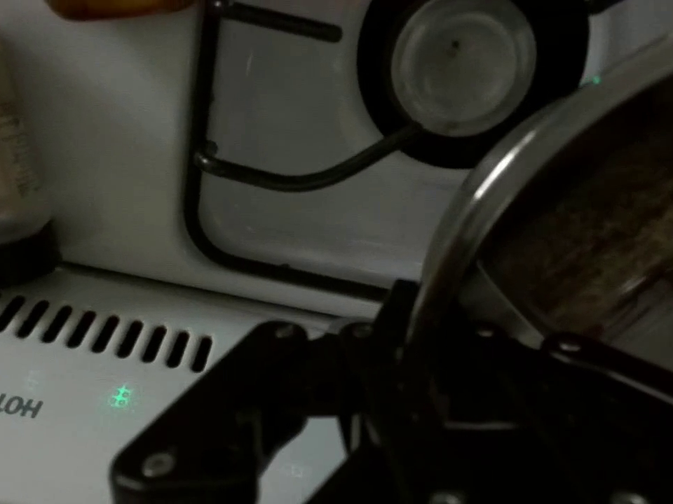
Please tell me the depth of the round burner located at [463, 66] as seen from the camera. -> 227 millimetres
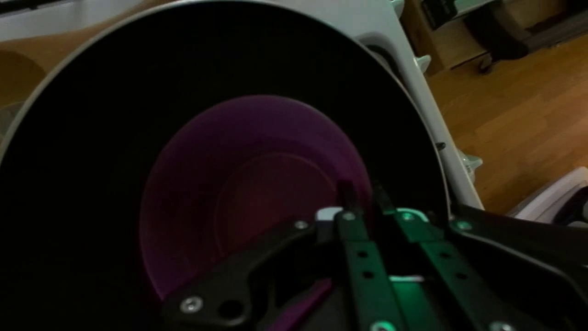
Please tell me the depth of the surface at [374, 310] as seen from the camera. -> 74 millimetres
